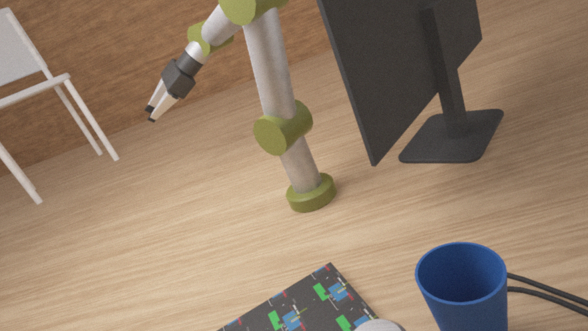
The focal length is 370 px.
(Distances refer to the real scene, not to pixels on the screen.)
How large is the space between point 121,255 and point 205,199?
0.25m

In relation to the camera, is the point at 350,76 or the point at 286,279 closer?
the point at 350,76

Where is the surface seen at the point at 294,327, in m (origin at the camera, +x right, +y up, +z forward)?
(0.000, -0.212, 0.490)

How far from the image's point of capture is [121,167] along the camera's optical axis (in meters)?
1.72

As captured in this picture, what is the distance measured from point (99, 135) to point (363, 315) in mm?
1747

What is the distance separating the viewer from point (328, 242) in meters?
0.66

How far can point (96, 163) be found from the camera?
2.02 meters

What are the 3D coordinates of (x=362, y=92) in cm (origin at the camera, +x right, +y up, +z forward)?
(10.1, 10.8, 55.4)

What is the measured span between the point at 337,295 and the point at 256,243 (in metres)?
0.27

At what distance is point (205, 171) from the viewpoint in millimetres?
1234

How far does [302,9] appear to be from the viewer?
227.9 cm

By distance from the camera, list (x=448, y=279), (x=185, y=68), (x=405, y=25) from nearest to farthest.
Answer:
(x=448, y=279)
(x=405, y=25)
(x=185, y=68)

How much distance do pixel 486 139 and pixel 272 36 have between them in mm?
462

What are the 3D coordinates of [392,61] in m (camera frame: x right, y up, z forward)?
(0.162, 0.173, 0.618)

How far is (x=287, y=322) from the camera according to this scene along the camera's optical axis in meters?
0.50

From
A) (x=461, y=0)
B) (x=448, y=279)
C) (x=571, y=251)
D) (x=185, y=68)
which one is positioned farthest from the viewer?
(x=185, y=68)

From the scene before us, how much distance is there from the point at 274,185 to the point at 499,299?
654 mm

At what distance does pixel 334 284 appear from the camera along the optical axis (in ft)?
1.74

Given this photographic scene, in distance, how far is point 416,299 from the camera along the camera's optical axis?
484mm

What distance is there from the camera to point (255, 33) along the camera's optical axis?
611 millimetres

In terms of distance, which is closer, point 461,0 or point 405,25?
point 405,25

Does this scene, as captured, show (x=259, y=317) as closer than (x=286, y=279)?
Yes

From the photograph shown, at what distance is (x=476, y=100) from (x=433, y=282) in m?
0.68
